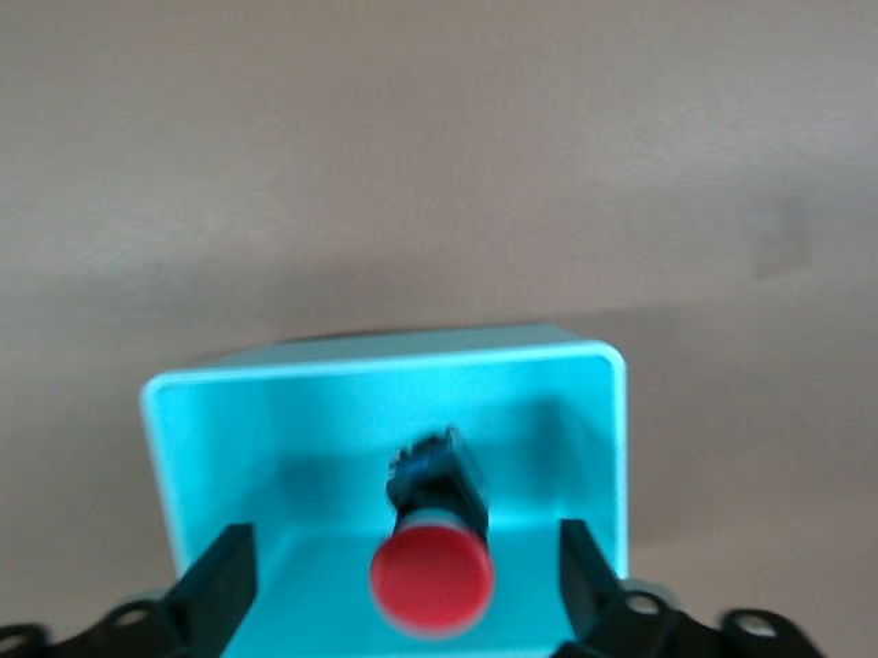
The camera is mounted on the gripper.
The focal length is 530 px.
Give a pixel on the red button, and its distance along the optical axis in centimetres. Answer "not visible" if you can't see it.
Answer: (430, 577), 16.0 centimetres
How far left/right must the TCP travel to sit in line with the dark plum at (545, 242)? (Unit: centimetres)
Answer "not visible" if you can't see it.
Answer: not visible
Can the camera see the cyan box right now?
Answer: Yes
